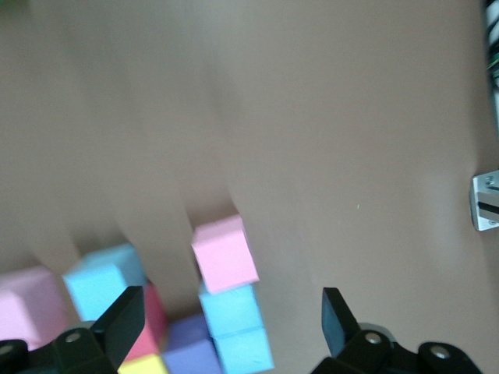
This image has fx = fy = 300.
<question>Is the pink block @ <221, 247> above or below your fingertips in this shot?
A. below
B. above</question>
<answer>B</answer>
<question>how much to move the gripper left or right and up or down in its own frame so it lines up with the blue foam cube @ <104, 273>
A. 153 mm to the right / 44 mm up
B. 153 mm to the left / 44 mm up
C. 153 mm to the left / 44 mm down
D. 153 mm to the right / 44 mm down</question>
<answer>C</answer>
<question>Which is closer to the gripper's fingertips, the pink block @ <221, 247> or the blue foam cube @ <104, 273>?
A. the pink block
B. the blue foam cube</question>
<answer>A</answer>
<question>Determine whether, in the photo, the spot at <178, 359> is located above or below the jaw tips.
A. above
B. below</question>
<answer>B</answer>
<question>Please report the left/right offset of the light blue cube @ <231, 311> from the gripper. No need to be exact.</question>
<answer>14 mm to the left</answer>
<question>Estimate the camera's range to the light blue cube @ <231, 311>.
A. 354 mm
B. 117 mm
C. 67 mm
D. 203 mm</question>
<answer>A</answer>
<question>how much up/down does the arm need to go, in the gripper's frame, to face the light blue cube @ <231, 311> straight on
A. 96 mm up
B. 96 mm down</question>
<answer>B</answer>
